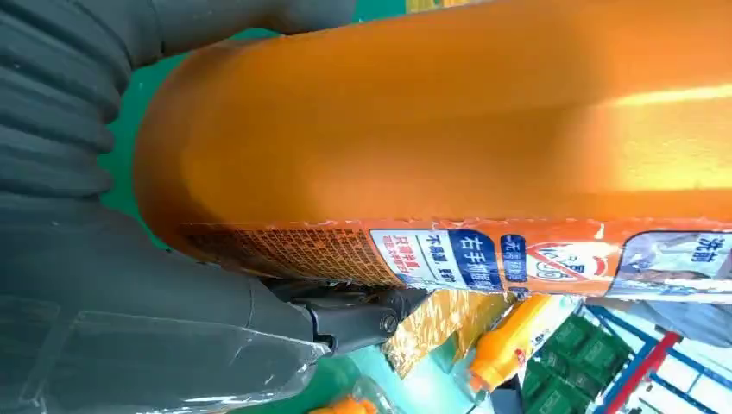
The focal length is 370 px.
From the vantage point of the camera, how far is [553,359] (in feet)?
9.072

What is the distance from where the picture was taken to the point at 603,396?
8.175ft

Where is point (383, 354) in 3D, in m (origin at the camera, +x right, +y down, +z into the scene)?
(0.021, 0.174, 0.448)

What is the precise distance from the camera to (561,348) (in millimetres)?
2794

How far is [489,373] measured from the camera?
56.1cm

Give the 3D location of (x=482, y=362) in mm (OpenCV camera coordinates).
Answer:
(178, 236, 573)

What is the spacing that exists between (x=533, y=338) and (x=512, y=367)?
0.183 feet

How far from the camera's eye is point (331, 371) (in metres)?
0.399

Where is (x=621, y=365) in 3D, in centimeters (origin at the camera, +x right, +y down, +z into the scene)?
(179.9, 110.3, 261.3)

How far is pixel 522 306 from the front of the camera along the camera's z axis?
1.938 ft

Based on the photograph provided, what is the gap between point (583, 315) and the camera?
9.857 ft

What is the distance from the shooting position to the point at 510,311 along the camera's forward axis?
24.02 inches

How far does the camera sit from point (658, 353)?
2.612 meters
